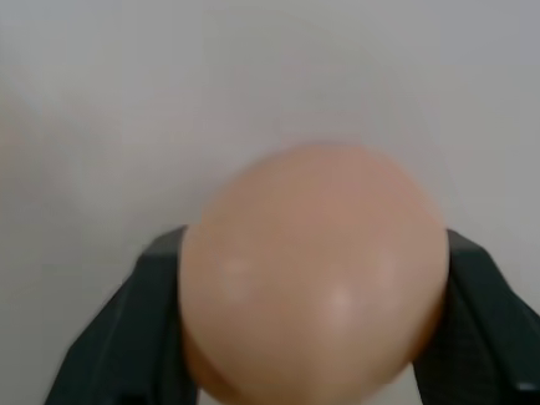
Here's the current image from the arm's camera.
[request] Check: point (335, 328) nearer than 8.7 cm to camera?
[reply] Yes.
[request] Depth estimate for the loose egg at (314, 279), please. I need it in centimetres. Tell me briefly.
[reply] The distance from the camera to the loose egg at (314, 279) is 6.2 cm.
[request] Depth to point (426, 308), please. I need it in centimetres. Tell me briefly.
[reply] Point (426, 308) lies at roughly 6.8 cm from the camera.
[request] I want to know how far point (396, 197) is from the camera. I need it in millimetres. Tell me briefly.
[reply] In this image, the depth of point (396, 197) is roughly 71 mm.
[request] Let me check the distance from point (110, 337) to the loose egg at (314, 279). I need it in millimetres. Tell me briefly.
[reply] A straight line from point (110, 337) to the loose egg at (314, 279) would be 27 mm long.
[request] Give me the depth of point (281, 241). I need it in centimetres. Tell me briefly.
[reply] The estimated depth of point (281, 241) from the camera is 6.4 cm.
